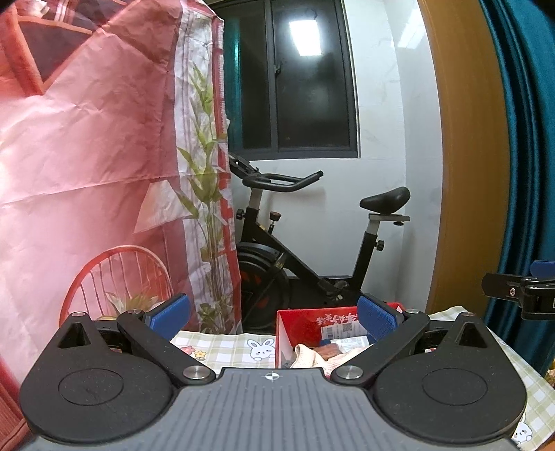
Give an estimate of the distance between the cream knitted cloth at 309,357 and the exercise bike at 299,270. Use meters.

0.868 meters.

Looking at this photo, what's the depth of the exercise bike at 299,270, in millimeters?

1294 millimeters.

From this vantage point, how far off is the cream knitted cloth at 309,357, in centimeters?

43.0 centimeters.

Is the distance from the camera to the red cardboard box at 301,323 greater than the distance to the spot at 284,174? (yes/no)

No.

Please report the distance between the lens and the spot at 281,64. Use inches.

56.6 inches.

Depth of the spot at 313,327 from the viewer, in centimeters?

59.6 centimeters.

